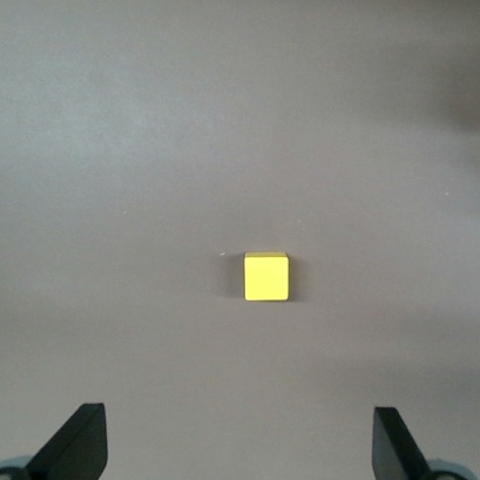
1. Robot self-check: advance 20 centimeters in gripper direction; still short of the block seen at (268,276)? Reply YES or NO.
YES
2. How far must I translate sideways so my jaws align with the block seen at (268,276)? Report lengths in centimetres.
Maybe 0.7 centimeters to the right.
